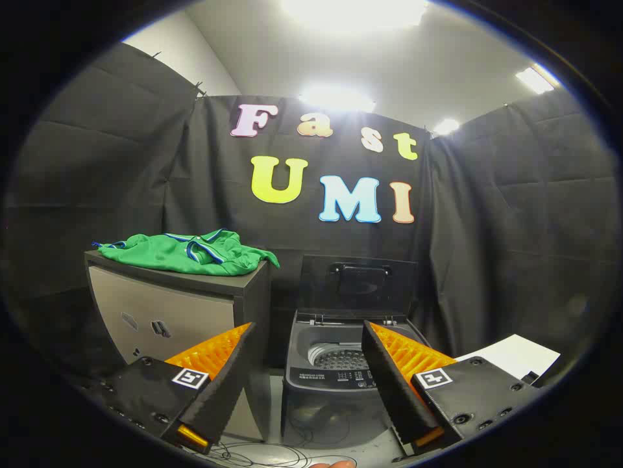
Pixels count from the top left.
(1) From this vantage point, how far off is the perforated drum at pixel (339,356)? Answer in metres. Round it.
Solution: Roughly 0.51 metres.
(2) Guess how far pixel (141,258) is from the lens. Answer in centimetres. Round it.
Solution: Roughly 30 centimetres.
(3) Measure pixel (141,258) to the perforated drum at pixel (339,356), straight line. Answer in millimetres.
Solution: Roughly 566 millimetres.
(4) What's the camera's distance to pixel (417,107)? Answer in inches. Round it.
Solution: Roughly 82 inches.
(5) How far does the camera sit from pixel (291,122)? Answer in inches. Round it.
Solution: Roughly 48 inches.
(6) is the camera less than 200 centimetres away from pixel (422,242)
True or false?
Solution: True.
